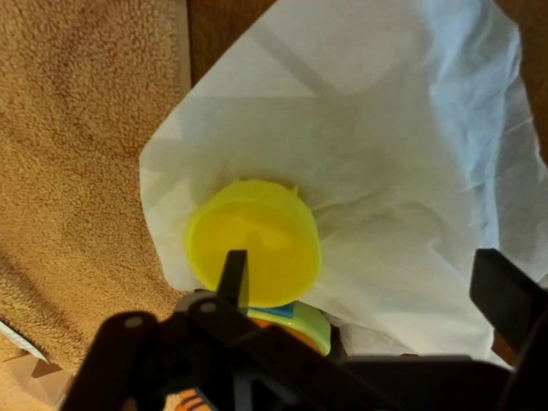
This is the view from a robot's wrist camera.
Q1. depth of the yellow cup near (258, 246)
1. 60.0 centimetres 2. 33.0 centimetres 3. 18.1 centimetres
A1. 3

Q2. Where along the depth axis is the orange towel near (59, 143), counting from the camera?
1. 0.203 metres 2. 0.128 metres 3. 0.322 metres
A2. 1

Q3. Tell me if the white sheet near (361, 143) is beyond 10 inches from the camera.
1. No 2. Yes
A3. 1

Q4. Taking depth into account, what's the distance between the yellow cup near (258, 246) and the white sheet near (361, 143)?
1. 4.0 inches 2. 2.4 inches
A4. 2

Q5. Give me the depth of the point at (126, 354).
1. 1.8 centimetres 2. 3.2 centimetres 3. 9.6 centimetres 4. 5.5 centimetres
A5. 3

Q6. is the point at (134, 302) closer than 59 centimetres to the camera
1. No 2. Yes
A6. 2

